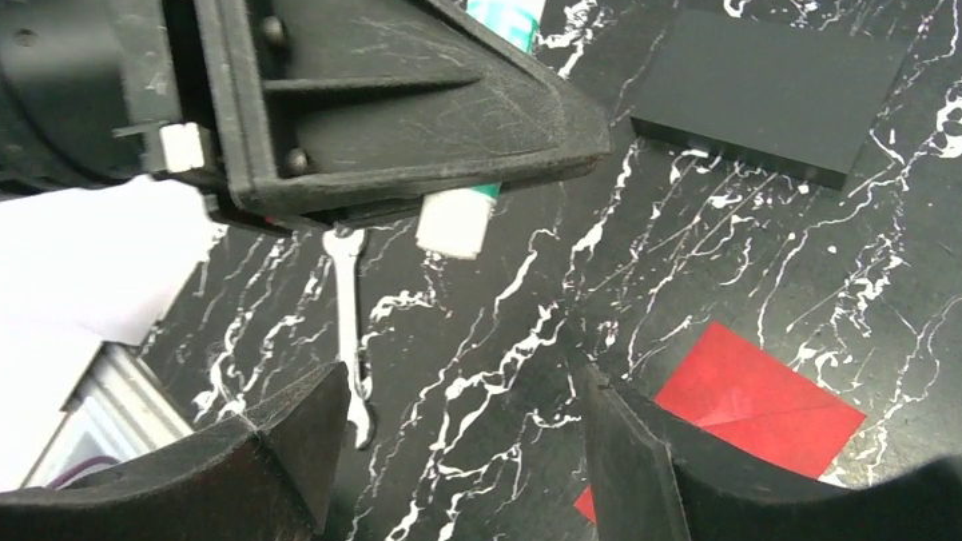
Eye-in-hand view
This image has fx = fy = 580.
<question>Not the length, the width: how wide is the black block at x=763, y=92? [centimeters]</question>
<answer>Approximately 10.3 centimeters.</answer>
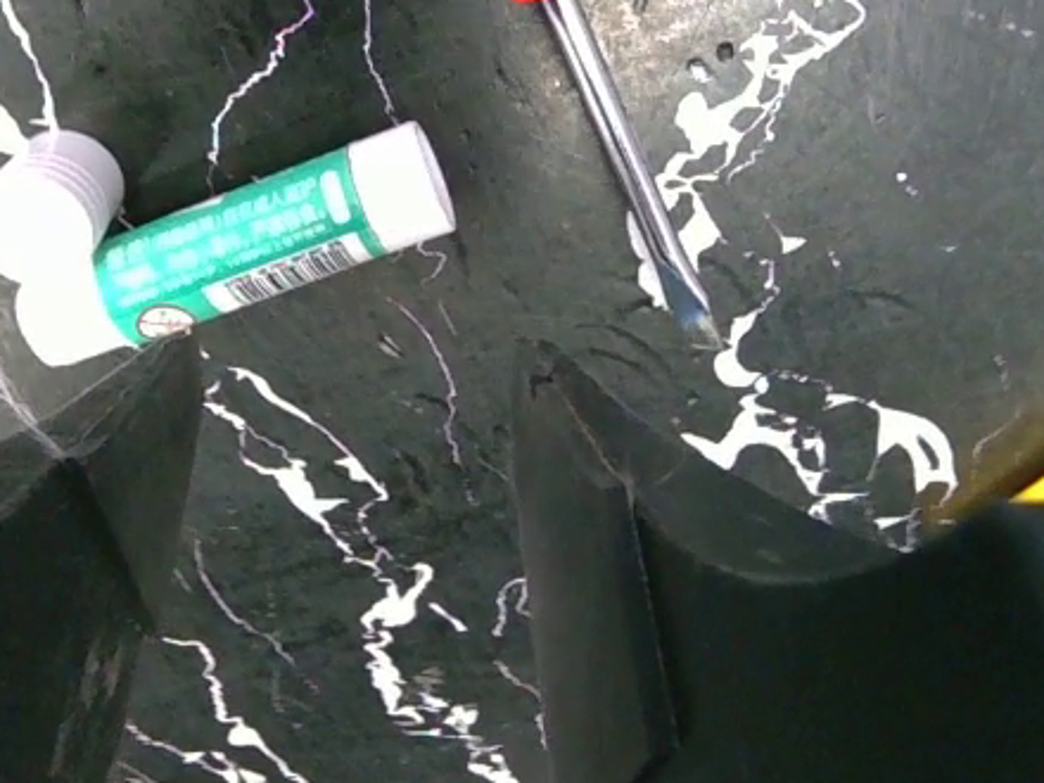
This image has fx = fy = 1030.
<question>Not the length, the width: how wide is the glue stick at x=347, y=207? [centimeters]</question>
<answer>Approximately 1.9 centimeters.</answer>
